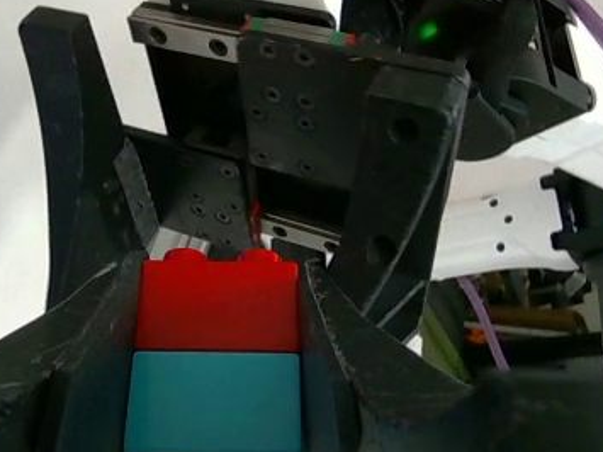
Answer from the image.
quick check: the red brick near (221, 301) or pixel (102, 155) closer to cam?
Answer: red brick near (221, 301)
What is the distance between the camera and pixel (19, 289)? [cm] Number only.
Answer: 46.9
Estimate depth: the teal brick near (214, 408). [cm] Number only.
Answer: 12.2
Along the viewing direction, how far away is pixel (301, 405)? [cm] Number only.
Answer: 12.4
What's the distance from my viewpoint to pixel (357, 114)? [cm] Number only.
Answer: 18.3
